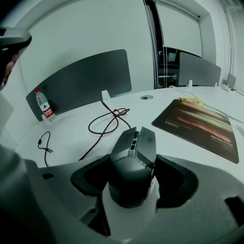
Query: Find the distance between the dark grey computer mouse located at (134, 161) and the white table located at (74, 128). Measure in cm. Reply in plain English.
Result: Close to 25.6 centimeters.
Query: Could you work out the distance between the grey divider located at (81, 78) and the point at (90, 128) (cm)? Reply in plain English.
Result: Around 29.9 centimeters.
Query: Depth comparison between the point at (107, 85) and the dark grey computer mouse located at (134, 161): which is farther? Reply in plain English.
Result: the point at (107, 85)
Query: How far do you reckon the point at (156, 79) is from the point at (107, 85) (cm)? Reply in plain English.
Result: The distance is about 45.7 centimeters.
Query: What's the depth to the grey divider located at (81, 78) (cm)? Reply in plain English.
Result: That's 33.2 centimeters.
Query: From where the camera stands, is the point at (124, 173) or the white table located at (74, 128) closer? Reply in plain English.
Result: The point at (124, 173) is closest.
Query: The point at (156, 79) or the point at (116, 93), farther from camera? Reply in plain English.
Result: The point at (156, 79), it's more distant.
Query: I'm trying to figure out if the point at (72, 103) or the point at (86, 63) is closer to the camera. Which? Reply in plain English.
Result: The point at (86, 63) sits closer.
